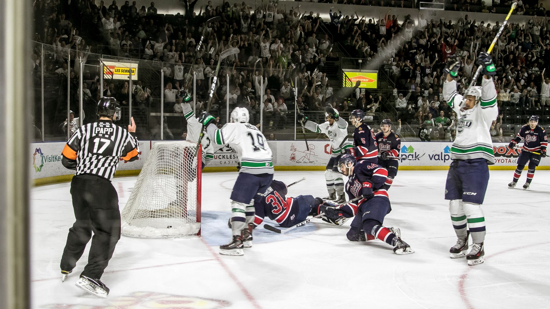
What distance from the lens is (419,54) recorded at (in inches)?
571

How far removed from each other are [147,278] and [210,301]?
0.62m

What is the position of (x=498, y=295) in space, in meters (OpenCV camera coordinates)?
(1.38, 0.87, 2.89)

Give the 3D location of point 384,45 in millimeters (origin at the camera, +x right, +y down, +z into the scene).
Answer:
(3445, -3419, 14695)

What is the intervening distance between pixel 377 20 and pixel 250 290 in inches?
568

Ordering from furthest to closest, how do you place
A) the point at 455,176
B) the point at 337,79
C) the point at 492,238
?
the point at 337,79
the point at 492,238
the point at 455,176

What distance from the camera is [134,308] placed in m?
2.60

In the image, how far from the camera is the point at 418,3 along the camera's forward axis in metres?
16.2

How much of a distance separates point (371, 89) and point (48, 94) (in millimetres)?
10006

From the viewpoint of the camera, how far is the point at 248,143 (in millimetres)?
3969

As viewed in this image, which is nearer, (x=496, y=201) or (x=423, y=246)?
(x=423, y=246)

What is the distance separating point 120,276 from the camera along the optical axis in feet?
10.4

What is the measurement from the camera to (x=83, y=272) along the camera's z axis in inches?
109

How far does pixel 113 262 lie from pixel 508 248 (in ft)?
11.0

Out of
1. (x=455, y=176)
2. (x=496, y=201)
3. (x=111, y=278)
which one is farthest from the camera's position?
(x=496, y=201)

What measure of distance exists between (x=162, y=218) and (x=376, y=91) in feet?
29.0

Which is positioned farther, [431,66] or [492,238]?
[431,66]

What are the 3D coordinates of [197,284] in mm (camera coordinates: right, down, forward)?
(-498, 838, 3023)

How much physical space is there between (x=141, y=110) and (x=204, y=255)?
20.7 ft

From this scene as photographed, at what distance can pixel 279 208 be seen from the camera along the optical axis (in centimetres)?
459

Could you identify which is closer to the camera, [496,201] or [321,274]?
[321,274]

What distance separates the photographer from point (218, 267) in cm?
342

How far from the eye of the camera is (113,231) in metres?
2.87
